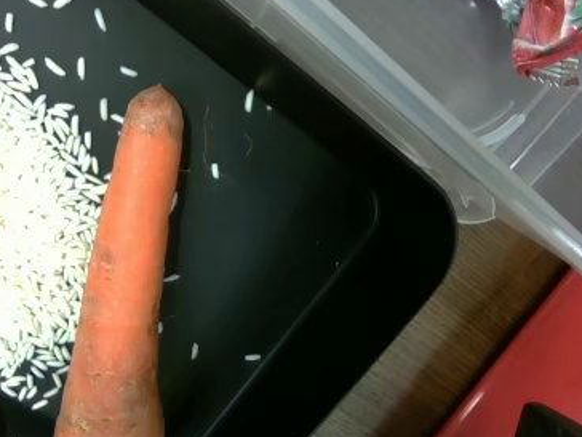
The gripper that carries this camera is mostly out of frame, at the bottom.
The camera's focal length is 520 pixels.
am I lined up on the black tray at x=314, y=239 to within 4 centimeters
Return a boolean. true
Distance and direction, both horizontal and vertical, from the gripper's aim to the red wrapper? right 9.4 centimeters / up 6.8 centimeters
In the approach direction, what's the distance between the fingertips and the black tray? 10.8 centimeters
